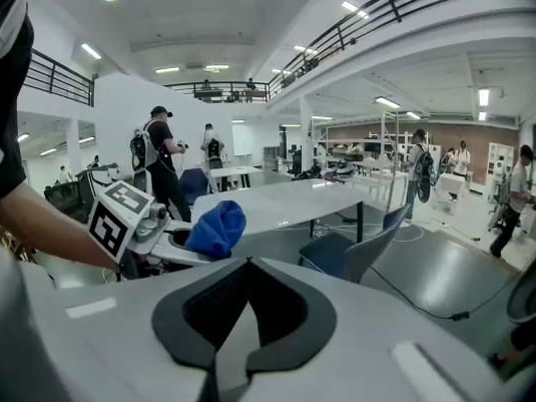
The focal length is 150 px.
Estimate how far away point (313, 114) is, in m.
3.52
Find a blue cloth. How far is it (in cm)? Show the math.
Position in the image: (217, 231)
Opposite edges: (203, 253), (235, 202)
Size in pixels = sqrt((235 - 203)^2 + (253 - 202)^2) = 60 px
True size ≈ 8.2 cm
Depth = focal length * true size / size in pixels = 150 * 8.2 / 60 = 20.5 cm
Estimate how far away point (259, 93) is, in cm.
482.8
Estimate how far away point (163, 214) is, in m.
0.22
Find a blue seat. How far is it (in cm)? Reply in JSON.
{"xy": [334, 254], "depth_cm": 79.8}
